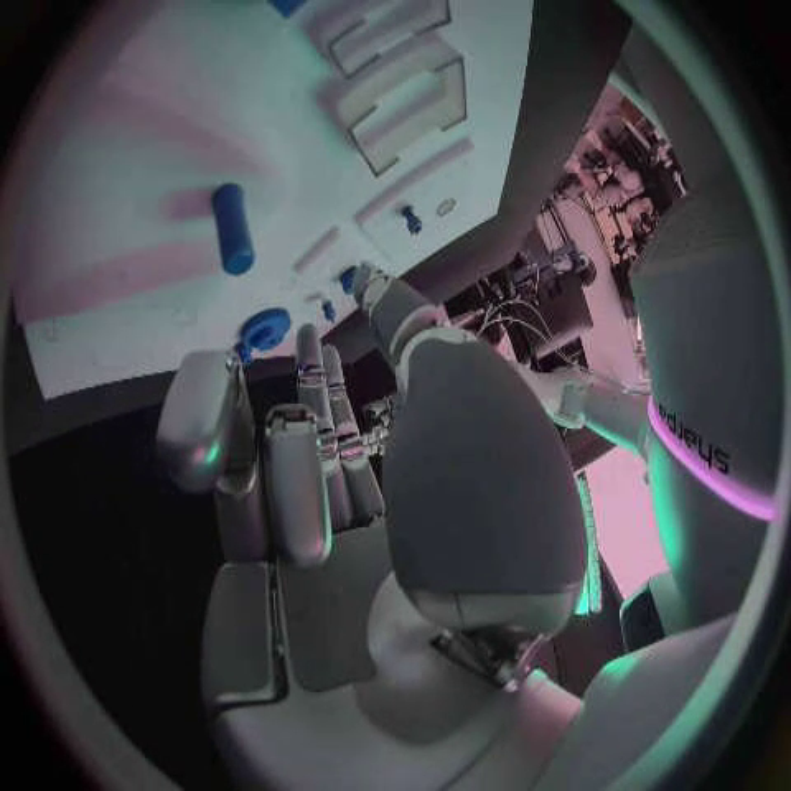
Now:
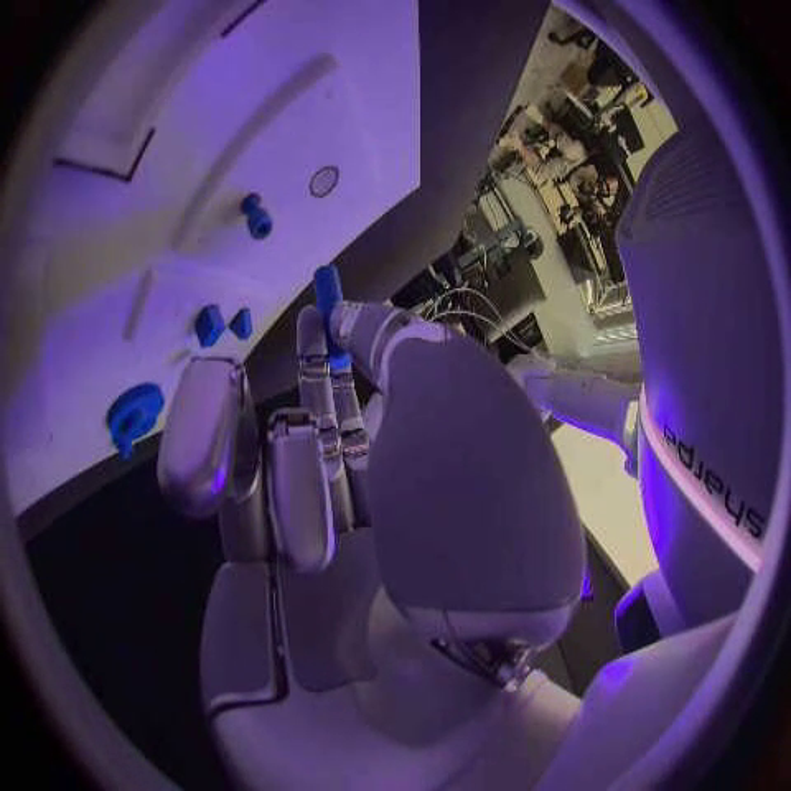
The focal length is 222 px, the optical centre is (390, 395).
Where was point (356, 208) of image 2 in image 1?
[455, 225]
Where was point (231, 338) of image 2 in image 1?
[349, 297]
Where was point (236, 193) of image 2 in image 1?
[404, 202]
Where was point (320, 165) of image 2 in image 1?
[446, 198]
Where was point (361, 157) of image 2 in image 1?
[468, 195]
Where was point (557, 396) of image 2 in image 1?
[590, 408]
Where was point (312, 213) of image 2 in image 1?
[431, 224]
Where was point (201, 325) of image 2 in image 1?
[346, 278]
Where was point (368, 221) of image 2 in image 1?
[458, 235]
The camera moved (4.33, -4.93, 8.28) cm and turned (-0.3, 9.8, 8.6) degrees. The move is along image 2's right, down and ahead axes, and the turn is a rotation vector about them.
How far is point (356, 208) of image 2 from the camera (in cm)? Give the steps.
Match in image 1: (455, 225)
Lens distortion: too large to triangulate
Estimated depth ≈ 17.2 cm
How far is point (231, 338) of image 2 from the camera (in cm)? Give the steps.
Match in image 1: (349, 297)
Lens distortion: too large to triangulate
Estimated depth ≈ 19.1 cm
